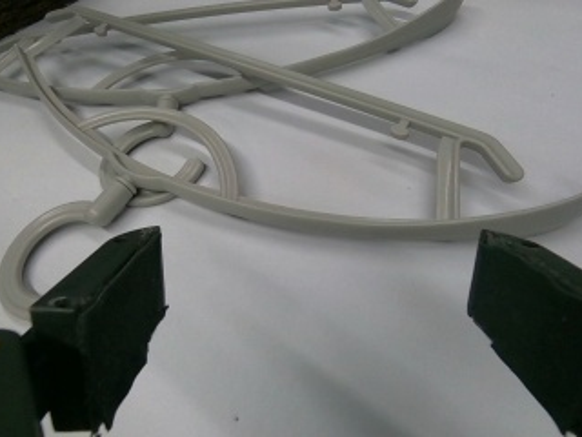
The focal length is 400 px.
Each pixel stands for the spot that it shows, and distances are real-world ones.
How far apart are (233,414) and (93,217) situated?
0.122 m

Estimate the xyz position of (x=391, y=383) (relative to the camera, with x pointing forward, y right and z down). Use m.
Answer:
(0.151, 0.038, 0.063)

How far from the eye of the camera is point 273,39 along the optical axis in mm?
310

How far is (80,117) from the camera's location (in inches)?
10.76

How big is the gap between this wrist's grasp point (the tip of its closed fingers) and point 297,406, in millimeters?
74

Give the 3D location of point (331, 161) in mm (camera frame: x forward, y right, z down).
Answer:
(225, 23, -32)

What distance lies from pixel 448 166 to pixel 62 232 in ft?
0.670

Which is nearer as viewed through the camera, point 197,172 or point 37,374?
point 37,374

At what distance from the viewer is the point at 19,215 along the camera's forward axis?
22.2 cm

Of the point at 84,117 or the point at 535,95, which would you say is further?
the point at 84,117

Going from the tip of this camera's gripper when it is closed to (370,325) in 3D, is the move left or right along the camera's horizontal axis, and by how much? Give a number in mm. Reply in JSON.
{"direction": "right", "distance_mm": 28}

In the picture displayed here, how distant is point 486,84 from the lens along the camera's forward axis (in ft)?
0.830

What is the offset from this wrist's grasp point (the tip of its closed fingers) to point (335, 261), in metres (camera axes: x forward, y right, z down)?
(0.073, 0.016, 0.013)

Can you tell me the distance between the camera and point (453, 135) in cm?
20.0

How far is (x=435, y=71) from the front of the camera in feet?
0.872

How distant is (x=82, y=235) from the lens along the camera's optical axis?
8.21 inches

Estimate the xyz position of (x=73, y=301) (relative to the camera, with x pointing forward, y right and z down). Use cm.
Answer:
(6.2, -3.5, 1.3)

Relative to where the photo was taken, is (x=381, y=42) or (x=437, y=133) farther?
(x=381, y=42)

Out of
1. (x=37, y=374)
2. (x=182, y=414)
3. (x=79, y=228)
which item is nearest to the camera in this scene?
(x=37, y=374)

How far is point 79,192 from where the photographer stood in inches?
8.98

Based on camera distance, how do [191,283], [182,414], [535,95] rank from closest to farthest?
[182,414] < [191,283] < [535,95]

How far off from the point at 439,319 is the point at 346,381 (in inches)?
1.82

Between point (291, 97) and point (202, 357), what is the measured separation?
0.175 meters

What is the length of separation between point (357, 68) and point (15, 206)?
0.236 metres

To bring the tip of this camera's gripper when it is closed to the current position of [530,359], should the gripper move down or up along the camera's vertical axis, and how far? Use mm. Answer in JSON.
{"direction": "down", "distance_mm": 23}

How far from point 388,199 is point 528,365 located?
12.8 centimetres

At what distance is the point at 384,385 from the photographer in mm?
151
